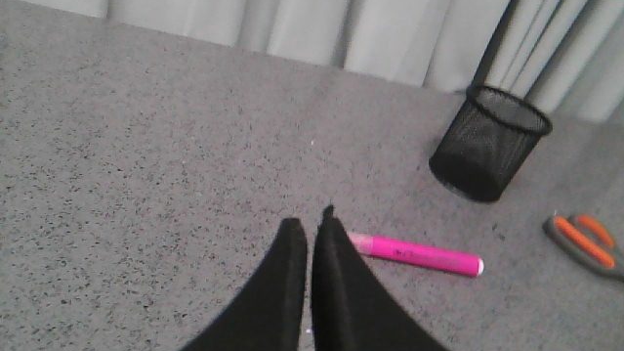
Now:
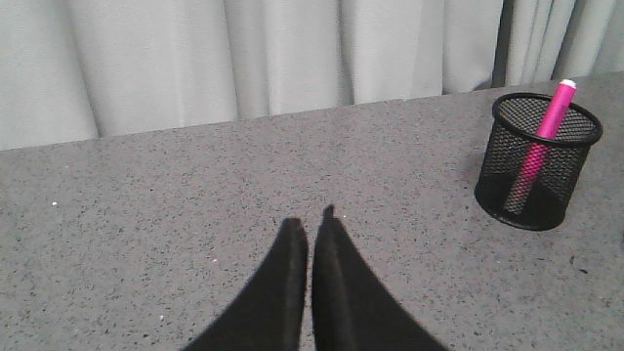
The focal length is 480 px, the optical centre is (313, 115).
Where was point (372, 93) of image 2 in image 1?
[362, 62]
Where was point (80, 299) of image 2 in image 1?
[67, 127]
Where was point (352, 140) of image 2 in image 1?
[334, 93]
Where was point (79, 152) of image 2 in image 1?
[87, 24]
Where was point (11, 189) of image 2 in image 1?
[19, 31]
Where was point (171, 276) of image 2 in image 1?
[151, 136]
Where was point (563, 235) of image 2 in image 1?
[493, 209]
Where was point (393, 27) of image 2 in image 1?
[398, 8]
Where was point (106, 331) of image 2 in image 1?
[85, 156]
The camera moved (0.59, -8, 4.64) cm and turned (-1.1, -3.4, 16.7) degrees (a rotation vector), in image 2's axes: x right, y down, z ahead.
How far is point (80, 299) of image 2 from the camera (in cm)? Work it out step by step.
In image 1: (67, 127)
Lens distortion: small
With the camera's turn undone = (67, 127) rotated by (1.1, 3.4, -16.7) degrees = (114, 182)
Parallax in y = 182 - 299 = -117 px
Pixels from centre = 182 - 115 = 67 px
Depth = (focal length * move down - pixels from centre * move ahead) / parallax = (480 * (-8) - 67 * 4.64) / (-117) = (-3840 - 310.88) / (-117) = -4150.88 / (-117) = 35.5 cm
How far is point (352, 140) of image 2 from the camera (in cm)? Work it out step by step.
In image 1: (334, 93)
Lens distortion: small
With the camera's turn undone = (334, 93) rotated by (1.1, 3.4, -16.7) degrees = (354, 75)
Parallax in y = 75 - 140 = -65 px
Pixels from centre = 75 - 115 = -40 px
Depth = (focal length * move down - pixels from centre * move ahead) / parallax = (480 * (-8) - (-40) * 4.64) / (-65) = (-3840 - (-185.6)) / (-65) = -3654.4 / (-65) = 56.2 cm
